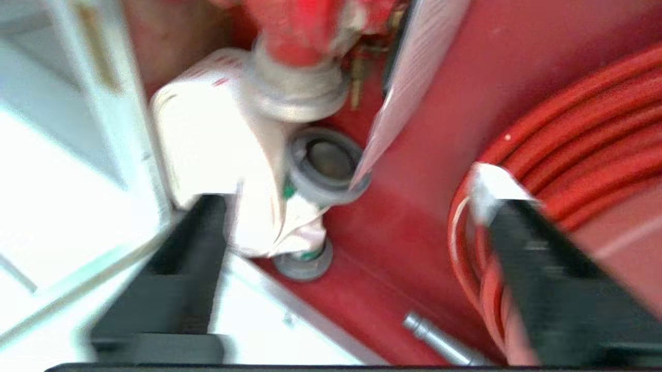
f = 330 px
So how far away from us is point (564, 87) in this picture?
a: 0.144m b: 0.279m
-> b
What's the camera-distance offset of point (44, 247) beyond point (506, 101)?
a: 0.240m b: 0.156m
-> a
What depth would a depth sensor at the camera report for point (370, 36)?
a: 0.322m b: 0.191m
-> a
Point (255, 322) and point (495, 89): which one is nearer to the camera?
a: point (495, 89) b: point (255, 322)
-> a
distance camera point (315, 71)
a: 0.311m b: 0.159m c: 0.081m d: 0.610m
-> a
